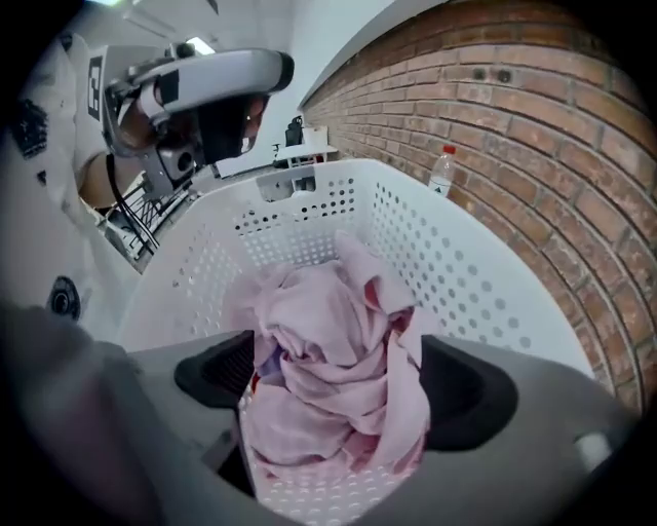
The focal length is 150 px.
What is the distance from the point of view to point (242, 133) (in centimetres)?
9.8

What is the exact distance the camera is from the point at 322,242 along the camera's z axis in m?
0.273

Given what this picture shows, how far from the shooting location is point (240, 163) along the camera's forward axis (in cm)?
331.1

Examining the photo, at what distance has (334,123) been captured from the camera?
1214 mm

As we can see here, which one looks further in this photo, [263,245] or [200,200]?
[263,245]

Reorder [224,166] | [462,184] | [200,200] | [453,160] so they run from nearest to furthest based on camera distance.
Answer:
[200,200], [453,160], [462,184], [224,166]

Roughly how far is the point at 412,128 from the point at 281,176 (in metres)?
0.595

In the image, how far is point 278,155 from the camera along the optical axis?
1.420 metres

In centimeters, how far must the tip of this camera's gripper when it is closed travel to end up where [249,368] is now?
6.0

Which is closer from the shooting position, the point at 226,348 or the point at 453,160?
the point at 226,348

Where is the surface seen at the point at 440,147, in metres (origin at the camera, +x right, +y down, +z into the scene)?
(0.349, -0.355, 0.367)

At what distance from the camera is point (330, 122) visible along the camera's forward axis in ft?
4.321

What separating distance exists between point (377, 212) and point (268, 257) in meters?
0.197

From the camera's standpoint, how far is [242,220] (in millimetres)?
209

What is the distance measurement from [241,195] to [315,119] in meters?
2.567

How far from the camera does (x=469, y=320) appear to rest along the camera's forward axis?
9.6 centimetres

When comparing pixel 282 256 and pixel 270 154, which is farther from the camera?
pixel 270 154

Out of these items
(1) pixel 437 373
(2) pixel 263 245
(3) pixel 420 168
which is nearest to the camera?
(1) pixel 437 373

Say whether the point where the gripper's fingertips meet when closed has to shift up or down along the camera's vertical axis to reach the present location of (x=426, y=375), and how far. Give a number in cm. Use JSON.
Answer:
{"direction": "down", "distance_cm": 2.3}

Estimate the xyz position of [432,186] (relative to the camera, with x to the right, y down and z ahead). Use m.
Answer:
(0.291, -0.208, 0.374)

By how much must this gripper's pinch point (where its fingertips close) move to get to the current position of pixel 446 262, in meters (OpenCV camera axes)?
(0.108, -0.050, 0.011)

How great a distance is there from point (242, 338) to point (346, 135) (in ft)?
4.672

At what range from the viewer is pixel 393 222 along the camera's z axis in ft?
0.630

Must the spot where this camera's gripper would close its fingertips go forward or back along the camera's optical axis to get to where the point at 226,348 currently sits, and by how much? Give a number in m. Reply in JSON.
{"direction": "back", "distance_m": 0.037}

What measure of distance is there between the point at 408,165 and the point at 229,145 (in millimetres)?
669

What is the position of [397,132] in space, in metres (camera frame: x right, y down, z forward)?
(0.288, -0.547, 0.526)

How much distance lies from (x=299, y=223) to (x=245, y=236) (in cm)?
8.8
